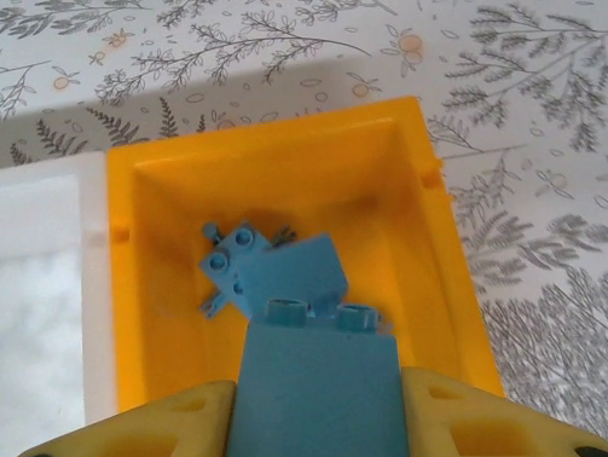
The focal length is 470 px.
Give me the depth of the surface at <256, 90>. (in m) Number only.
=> 0.270
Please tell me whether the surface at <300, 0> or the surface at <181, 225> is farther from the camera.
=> surface at <300, 0>
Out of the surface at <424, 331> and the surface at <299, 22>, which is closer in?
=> surface at <424, 331>
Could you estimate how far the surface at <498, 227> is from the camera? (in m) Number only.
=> 0.240
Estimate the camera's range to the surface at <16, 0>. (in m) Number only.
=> 0.298
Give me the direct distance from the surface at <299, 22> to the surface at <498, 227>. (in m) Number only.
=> 0.166
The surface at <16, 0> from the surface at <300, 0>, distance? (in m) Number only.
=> 0.184
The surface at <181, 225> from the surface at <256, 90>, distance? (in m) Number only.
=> 0.098
